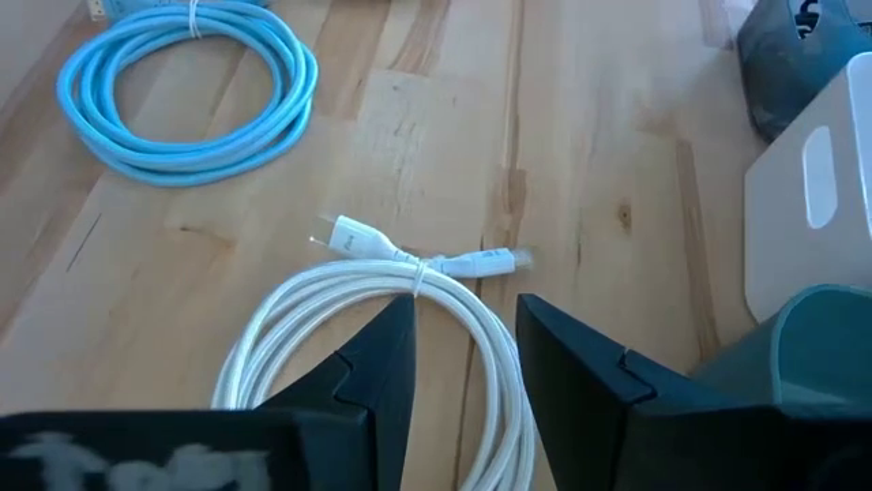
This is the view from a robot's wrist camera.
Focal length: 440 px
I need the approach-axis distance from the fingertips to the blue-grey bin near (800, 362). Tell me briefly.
Still 77mm.
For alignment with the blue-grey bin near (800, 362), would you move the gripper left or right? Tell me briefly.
Right, no doubt.
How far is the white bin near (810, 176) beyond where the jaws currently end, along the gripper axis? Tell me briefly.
Roughly 118mm ahead of the tips.
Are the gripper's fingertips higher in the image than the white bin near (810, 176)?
No.
